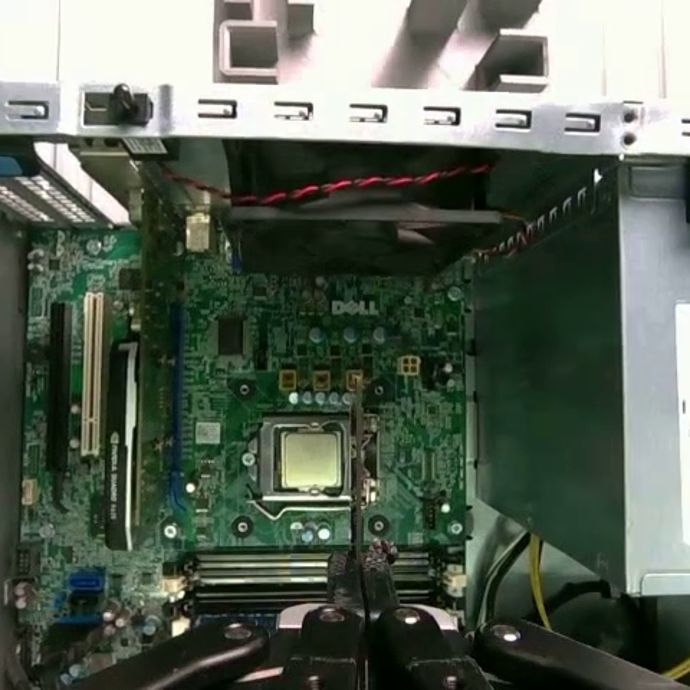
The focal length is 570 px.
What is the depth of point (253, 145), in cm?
17.3
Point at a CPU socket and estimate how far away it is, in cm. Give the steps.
Pixel: (304, 449)
Endpoints: (304, 416), (304, 503)
Size in the image = 503 - 416 = 87 px
Real size ≈ 4.8 cm
Distance = focal length · real size / size in the image = 570 · 4.8 / 87 = 31.4 cm
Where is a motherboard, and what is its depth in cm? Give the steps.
Pixel: (196, 384)
Endpoints: (25, 436), (464, 464)
Size in the image = √((464 - 25)² + (464 - 436)²) = 440 px
Real size ≈ 24.3 cm
Distance = focal length · real size / size in the image = 570 · 24.3 / 440 = 31.5 cm
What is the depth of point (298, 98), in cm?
16.6
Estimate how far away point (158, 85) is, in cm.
16.4
